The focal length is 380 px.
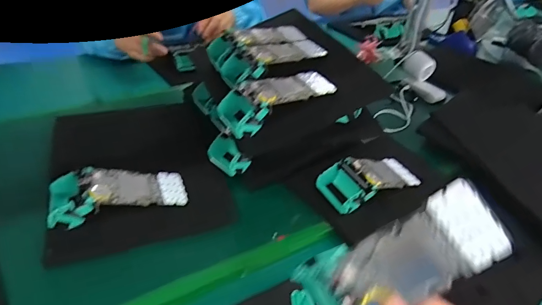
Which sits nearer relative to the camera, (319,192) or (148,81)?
(319,192)

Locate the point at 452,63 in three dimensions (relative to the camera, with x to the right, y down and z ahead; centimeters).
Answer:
(56.5, -27.9, 117.3)

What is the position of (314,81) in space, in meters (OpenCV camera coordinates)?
(0.069, -0.112, 0.590)

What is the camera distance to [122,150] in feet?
2.493

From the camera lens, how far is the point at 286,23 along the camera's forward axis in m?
0.727

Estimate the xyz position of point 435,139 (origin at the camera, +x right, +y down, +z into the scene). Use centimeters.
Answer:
(31.3, -2.5, 71.4)

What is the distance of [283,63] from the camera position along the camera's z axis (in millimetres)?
627

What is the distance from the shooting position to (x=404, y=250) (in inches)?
12.01

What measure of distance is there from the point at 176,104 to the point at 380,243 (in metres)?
0.612

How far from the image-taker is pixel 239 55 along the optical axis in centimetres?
63.0

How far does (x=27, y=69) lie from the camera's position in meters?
0.887

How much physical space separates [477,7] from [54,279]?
4.360ft

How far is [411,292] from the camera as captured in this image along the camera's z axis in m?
0.309

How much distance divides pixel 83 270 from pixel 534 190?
780mm

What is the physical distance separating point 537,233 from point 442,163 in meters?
0.176

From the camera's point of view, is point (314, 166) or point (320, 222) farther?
point (314, 166)

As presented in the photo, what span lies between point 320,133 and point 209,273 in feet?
0.887

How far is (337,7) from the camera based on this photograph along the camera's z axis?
1.500 metres

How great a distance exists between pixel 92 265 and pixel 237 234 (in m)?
0.203

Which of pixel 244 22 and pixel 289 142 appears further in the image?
pixel 244 22

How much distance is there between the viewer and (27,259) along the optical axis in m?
0.444

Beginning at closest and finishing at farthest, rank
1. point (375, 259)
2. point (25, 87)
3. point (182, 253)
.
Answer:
point (375, 259)
point (182, 253)
point (25, 87)

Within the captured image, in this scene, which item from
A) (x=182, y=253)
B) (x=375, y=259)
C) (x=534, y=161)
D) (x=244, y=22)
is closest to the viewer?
(x=375, y=259)
